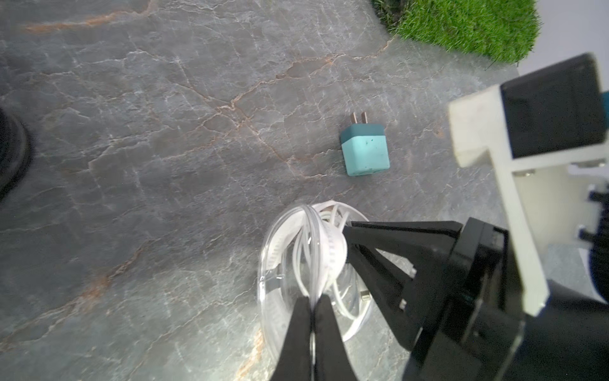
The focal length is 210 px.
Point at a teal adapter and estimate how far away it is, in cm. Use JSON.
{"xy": [362, 138], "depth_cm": 20.7}
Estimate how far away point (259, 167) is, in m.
0.190
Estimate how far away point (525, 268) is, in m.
0.079
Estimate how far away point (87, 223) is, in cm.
13.9
